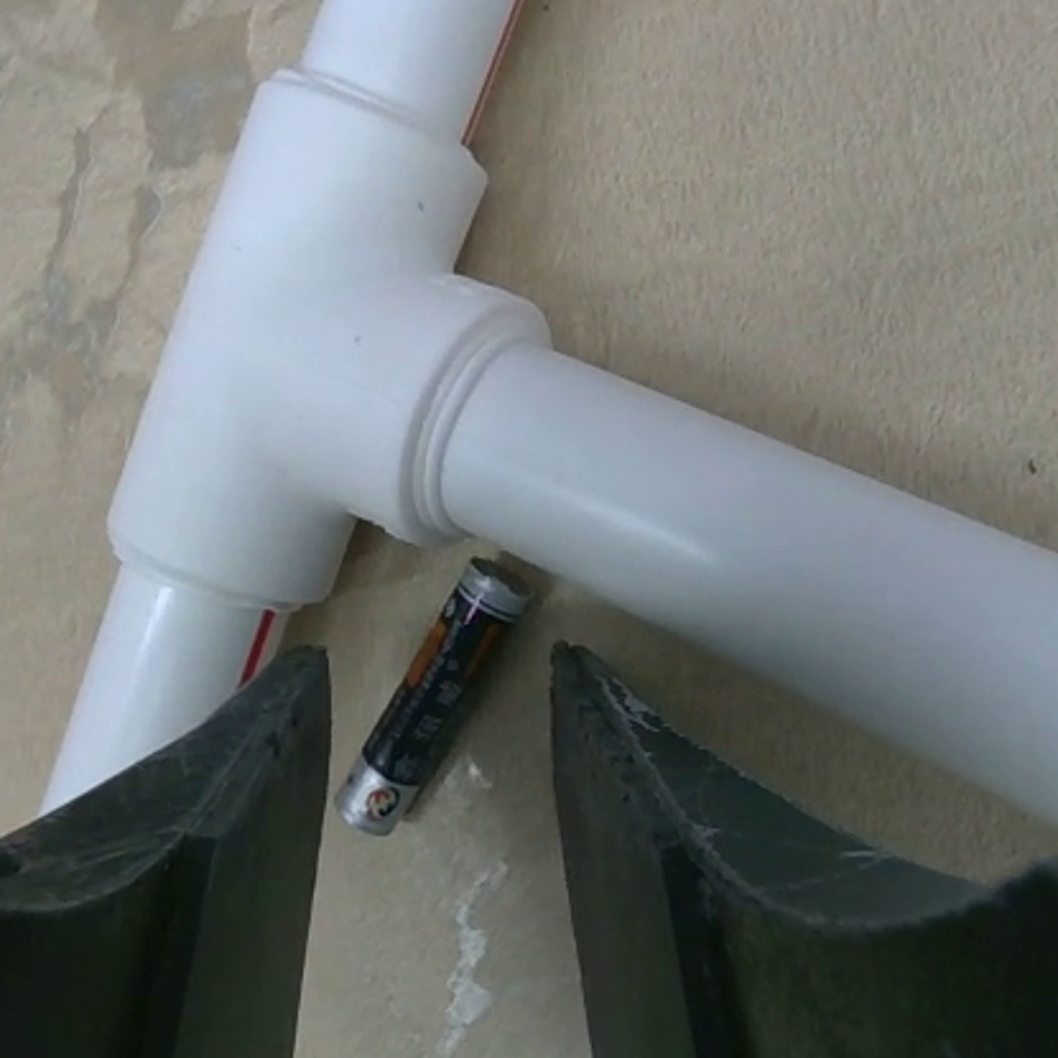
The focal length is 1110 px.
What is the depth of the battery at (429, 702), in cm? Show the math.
True size ≈ 4.3 cm
Edges: (358, 830), (503, 572)
Size in pixels = √((503 − 358)² + (830 − 572)²) = 296 px
Depth = focal length × true size ÷ size in pixels = 1110 × 4.3 ÷ 296 = 16.1 cm
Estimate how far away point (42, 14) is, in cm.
21.3
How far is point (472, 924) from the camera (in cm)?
15.7
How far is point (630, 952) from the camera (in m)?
0.086
